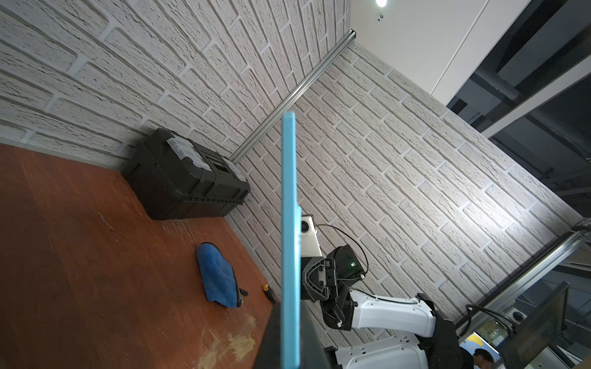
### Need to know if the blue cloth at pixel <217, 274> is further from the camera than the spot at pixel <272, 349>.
Yes

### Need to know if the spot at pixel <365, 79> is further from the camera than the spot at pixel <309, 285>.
Yes

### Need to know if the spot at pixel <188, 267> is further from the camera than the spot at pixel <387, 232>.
No

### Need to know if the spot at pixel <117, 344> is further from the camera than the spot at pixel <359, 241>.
No

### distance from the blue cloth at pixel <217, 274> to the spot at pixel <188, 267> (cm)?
7.7

